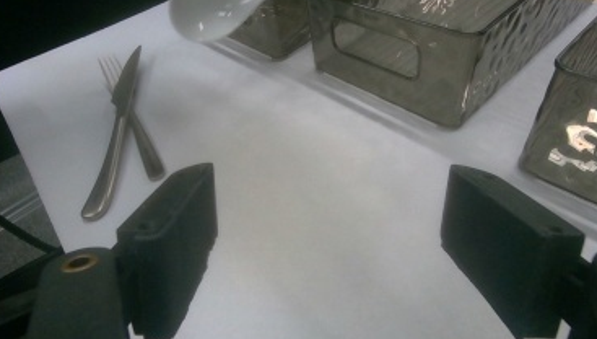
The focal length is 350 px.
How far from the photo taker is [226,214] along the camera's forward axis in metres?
0.239

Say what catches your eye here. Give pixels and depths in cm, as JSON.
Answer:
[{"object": "metal knife", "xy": [114, 140], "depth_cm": 30.5}]

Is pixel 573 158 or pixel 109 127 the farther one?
pixel 109 127

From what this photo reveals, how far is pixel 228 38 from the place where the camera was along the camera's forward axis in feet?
1.340

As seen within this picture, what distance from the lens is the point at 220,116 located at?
31.3 cm

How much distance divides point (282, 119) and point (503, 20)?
0.170 metres

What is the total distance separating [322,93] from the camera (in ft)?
1.029

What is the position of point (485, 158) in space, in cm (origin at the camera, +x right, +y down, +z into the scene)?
(12.6, -0.7, 23.8)

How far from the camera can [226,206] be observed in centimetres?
24.3

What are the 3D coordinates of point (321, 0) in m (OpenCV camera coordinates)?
(0.018, -0.133, 0.275)

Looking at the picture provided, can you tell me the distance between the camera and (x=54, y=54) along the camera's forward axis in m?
0.445

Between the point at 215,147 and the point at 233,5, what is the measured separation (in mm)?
108

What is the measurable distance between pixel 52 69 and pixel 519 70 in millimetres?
498

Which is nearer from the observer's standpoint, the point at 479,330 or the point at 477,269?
the point at 477,269

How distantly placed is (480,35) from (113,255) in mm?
221

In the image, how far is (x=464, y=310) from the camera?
6.97 inches

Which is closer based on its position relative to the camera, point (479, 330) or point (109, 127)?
point (479, 330)

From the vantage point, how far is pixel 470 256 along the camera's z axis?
0.089 metres
